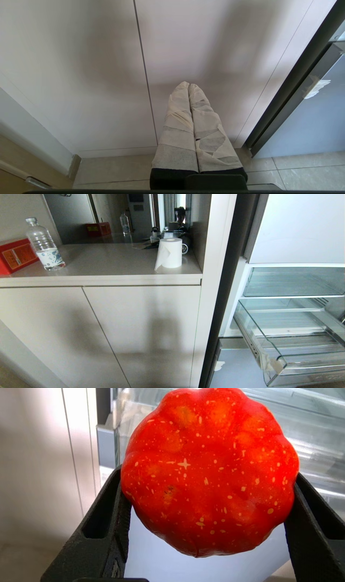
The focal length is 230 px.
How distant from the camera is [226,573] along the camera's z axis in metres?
0.87

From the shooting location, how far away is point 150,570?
2.988ft

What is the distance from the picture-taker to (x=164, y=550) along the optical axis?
0.77 m

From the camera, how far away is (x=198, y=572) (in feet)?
2.90

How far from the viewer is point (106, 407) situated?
0.51 meters

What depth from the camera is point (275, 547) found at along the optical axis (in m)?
0.71
